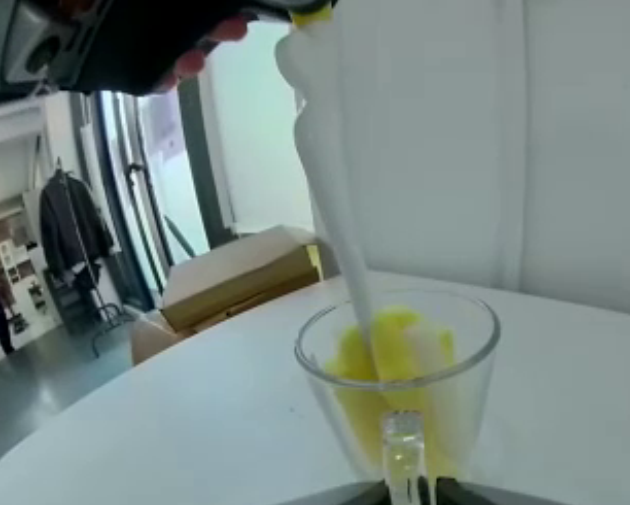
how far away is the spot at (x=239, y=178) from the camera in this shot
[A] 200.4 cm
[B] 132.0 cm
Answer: [B] 132.0 cm
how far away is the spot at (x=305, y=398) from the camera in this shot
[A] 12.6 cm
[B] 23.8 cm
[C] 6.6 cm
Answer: [B] 23.8 cm
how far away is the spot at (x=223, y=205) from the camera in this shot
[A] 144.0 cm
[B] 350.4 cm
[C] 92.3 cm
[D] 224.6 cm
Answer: [A] 144.0 cm
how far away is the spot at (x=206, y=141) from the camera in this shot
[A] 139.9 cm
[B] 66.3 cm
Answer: [A] 139.9 cm
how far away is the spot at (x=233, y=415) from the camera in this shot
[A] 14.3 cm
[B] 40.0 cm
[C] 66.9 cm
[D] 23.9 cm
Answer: [D] 23.9 cm
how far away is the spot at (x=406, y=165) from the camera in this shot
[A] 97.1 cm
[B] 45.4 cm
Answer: [B] 45.4 cm
